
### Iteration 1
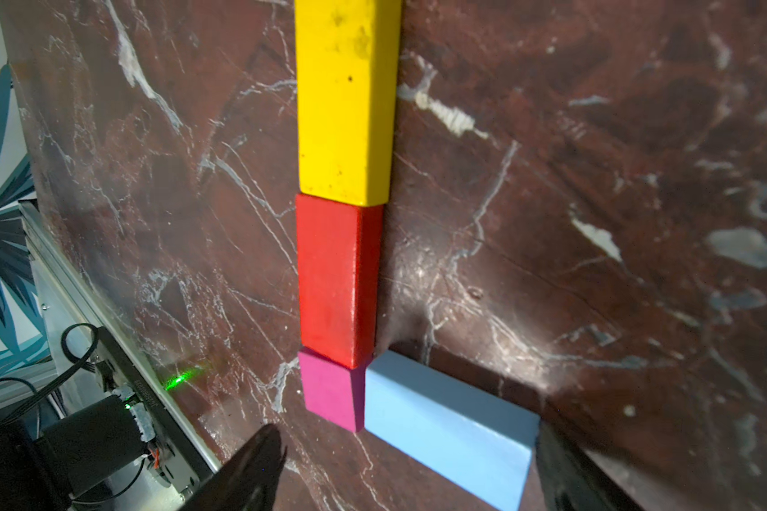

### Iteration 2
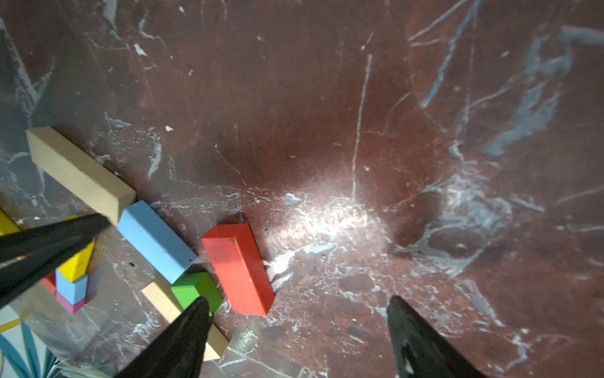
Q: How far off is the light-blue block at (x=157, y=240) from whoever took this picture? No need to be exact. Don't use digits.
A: One hundred fifty-seven millimetres
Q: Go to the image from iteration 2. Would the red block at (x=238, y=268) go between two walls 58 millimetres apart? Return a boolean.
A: True
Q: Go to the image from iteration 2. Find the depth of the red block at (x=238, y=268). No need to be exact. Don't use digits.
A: One hundred thirty-six millimetres
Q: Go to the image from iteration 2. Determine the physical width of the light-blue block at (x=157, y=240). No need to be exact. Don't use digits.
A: Thirty millimetres
